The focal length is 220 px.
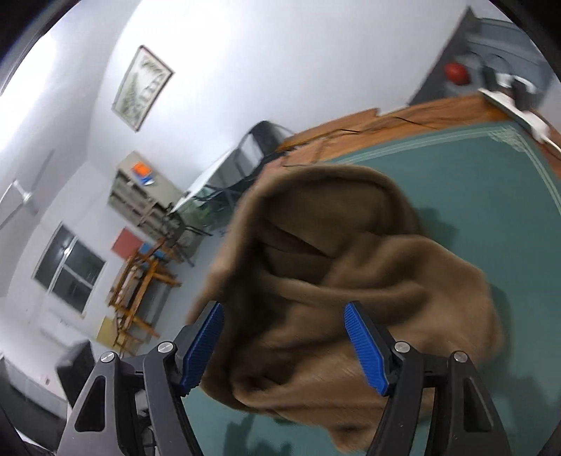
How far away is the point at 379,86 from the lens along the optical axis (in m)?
1.278

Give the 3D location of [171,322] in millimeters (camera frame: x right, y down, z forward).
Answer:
(-1277, 865, 2103)

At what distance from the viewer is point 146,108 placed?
5.884ft

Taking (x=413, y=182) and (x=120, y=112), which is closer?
(x=413, y=182)

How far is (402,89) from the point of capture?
4.017ft

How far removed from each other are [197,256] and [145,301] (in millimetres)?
1292

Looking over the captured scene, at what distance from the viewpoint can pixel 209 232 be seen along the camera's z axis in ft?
9.288

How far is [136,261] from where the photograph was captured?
2667 mm

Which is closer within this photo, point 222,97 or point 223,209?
point 222,97

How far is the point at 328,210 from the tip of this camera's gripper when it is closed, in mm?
113

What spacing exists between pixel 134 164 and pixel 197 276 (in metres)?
1.927

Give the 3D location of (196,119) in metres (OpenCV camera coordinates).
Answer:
(-0.946, -1.380, 1.916)

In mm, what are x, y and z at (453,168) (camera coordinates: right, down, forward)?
(307, -141, 283)

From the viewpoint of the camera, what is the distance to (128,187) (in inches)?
101.48

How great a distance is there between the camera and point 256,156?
2.212m

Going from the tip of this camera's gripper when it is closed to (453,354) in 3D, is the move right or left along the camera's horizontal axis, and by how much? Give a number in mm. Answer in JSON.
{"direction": "right", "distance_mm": 68}

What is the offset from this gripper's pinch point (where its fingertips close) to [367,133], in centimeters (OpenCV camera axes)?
(24.1, -36.3, 40.0)

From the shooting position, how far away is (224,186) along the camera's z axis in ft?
7.334

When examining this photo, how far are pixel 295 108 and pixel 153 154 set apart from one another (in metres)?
2.080

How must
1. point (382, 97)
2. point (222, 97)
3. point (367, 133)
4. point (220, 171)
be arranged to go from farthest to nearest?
1. point (220, 171)
2. point (222, 97)
3. point (382, 97)
4. point (367, 133)

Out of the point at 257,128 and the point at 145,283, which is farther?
the point at 145,283

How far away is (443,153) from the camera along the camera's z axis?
31.4 centimetres

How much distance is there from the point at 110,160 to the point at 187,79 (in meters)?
2.258

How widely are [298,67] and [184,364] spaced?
6.472 ft

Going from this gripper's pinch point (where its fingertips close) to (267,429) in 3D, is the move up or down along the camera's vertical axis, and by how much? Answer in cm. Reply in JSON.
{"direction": "down", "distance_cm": 22.1}

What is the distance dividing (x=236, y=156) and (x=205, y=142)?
0.447 metres

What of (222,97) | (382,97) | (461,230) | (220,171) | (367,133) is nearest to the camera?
(461,230)
